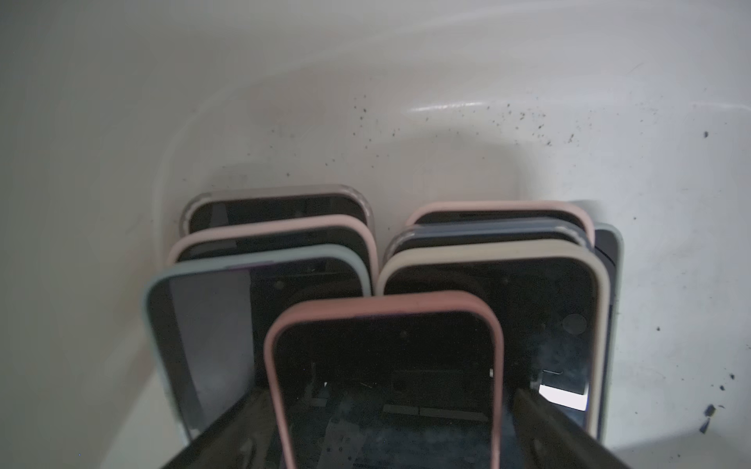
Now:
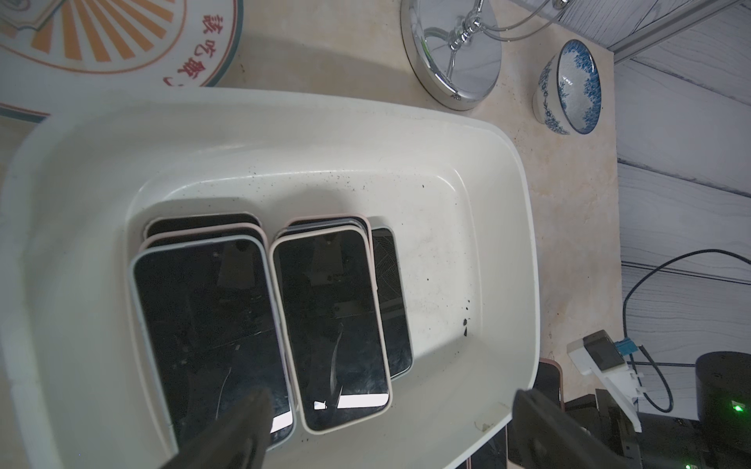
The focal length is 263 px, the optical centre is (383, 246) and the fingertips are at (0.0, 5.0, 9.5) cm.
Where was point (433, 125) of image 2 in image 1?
out of view
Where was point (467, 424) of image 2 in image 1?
out of view
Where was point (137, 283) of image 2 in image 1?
[155, 331]
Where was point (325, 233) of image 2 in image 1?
[512, 258]
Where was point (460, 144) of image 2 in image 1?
out of view
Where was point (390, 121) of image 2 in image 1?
out of view
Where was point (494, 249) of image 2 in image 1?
out of view
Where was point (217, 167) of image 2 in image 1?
[298, 100]
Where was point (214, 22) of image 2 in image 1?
out of view
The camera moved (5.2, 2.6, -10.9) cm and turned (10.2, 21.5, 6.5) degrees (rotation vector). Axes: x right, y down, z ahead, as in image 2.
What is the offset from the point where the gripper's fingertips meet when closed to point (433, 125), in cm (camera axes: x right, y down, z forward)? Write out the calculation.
Match in image 1: out of view, so can't triangulate
Depth by eye ≈ 21.5 cm
Right of the camera ≈ 4.1 cm
Down from the camera ≈ -9.3 cm
Offset = (right, down, depth) - fingertips = (4.1, -9.3, 21.5) - (0.0, 5.0, 9.5) = (4.1, -14.3, 12.0) cm
Between the fingers? no
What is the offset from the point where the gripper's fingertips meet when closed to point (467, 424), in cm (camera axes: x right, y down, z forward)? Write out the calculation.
Match in image 1: out of view, so can't triangulate
Depth by eye ≈ 26.0 cm
Right of the camera ≈ 8.2 cm
Down from the camera ≈ 16.4 cm
Offset = (right, down, depth) - fingertips = (8.2, 16.4, 26.0) - (0.0, 5.0, 9.5) = (8.2, 11.4, 16.5) cm
Between the fingers? no
